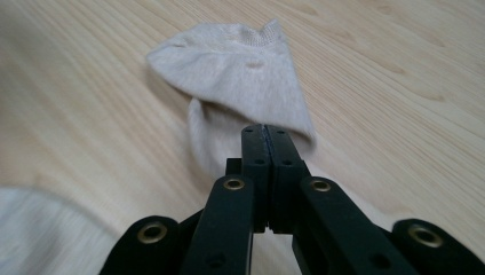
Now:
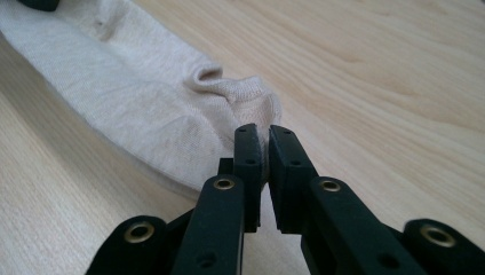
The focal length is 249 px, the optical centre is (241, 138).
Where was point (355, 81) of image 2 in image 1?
hidden
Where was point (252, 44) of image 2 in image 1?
hidden
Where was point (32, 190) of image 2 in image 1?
out of view
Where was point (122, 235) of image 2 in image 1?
on the gripper
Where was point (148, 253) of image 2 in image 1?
on the gripper
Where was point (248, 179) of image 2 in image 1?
on the gripper
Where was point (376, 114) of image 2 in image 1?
out of view
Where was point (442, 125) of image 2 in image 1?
out of view
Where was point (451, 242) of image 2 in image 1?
on the gripper
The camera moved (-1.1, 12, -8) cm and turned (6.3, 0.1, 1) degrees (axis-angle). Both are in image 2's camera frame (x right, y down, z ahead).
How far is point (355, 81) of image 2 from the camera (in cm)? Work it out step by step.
In image 1: hidden, so can't triangulate
Estimated depth ≈ 19.7 cm
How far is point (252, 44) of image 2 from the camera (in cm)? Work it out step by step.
In image 1: hidden, so can't triangulate
Estimated depth ≈ 20.9 cm
